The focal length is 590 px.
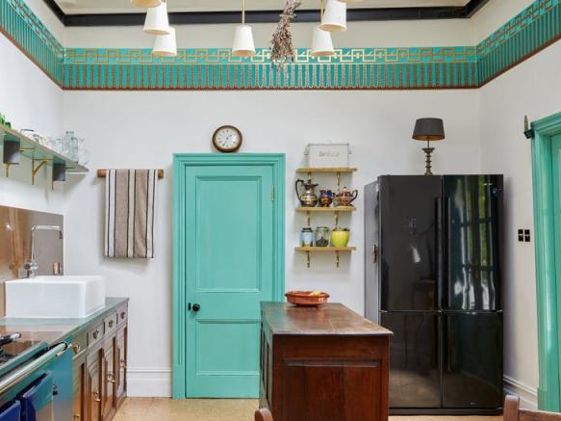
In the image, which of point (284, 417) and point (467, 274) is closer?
point (284, 417)

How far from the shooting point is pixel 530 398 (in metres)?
4.92

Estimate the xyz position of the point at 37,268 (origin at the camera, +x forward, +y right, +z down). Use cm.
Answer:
(451, -196, 46)

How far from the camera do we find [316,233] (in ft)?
18.4

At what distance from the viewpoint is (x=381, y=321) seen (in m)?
5.14

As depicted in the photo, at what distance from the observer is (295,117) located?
578 centimetres

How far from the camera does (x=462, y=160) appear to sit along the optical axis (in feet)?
19.4

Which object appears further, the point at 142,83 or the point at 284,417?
the point at 142,83

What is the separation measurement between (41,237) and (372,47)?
11.7ft

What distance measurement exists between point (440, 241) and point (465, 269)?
0.32 metres

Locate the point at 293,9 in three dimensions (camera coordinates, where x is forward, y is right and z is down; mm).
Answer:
(3447, 68, -1144)

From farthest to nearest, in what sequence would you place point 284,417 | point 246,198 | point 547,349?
point 246,198, point 547,349, point 284,417

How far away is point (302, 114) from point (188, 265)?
1.83 m

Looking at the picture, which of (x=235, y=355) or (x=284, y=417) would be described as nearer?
(x=284, y=417)

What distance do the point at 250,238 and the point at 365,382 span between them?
263cm

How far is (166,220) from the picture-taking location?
557cm

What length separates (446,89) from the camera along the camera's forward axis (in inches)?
235

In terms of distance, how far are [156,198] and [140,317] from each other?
1.15 meters

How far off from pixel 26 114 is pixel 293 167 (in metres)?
2.47

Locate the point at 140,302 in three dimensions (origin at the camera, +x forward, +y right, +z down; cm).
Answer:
(550, -134, 88)

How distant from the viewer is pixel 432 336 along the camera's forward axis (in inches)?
202

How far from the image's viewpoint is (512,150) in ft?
17.3

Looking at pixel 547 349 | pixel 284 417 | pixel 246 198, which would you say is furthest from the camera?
pixel 246 198
